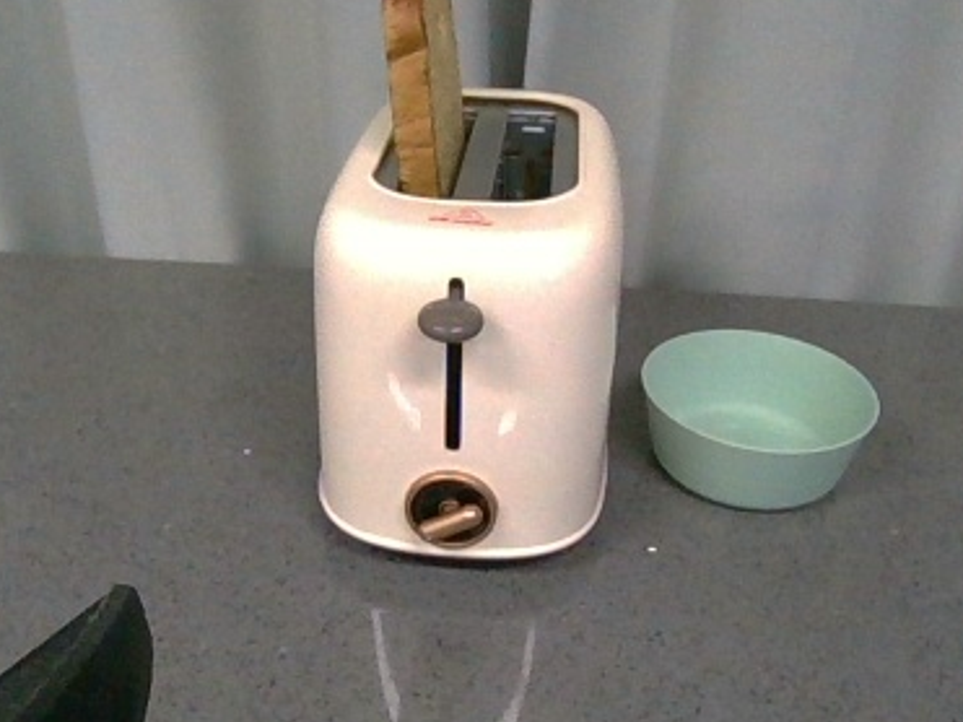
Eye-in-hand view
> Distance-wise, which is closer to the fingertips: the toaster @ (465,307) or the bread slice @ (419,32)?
the toaster
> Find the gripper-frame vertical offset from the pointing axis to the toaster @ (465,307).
3.5 inches down
